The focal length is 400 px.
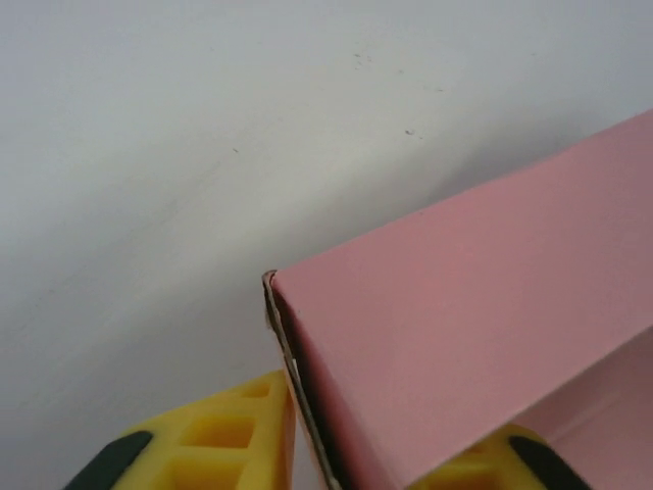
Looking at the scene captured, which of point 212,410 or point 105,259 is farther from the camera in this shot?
point 105,259

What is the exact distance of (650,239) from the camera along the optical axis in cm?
7.8

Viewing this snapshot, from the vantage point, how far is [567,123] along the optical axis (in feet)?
0.742

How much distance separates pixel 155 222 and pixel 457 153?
0.157 meters

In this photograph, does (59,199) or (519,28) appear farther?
(519,28)

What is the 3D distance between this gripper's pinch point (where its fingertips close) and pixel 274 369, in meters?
0.065

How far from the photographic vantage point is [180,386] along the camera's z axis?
0.490 feet

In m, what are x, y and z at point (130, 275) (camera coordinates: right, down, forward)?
(-0.084, 0.013, 0.172)

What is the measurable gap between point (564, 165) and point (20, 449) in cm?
19.0

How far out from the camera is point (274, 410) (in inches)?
2.83

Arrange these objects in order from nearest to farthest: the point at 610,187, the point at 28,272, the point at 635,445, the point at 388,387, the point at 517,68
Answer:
1. the point at 388,387
2. the point at 610,187
3. the point at 635,445
4. the point at 28,272
5. the point at 517,68

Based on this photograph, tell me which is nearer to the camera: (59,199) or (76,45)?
(59,199)

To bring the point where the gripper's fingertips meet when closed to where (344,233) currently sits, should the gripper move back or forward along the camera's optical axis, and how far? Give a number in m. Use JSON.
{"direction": "forward", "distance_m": 0.092}

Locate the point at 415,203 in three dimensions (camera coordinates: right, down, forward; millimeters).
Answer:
(45, -20, 195)

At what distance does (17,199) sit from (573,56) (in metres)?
0.333

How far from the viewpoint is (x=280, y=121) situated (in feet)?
0.727

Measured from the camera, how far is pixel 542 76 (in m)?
0.247

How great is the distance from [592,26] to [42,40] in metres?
0.369

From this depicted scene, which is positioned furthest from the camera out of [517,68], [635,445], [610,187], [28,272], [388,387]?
[517,68]

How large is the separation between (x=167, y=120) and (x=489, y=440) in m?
0.218

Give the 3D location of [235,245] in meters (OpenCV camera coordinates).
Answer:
(-0.040, 0.000, 0.181)

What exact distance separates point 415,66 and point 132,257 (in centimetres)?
19.8

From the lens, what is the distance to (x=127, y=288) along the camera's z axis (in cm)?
16.9

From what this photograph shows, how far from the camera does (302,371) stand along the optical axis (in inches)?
3.22

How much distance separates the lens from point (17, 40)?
25.4 centimetres

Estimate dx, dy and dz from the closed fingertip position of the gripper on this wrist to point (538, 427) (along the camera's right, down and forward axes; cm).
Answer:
(7.9, 3.4, 5.6)

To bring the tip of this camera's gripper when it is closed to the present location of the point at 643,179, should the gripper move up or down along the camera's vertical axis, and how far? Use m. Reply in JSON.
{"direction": "up", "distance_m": 0.049}
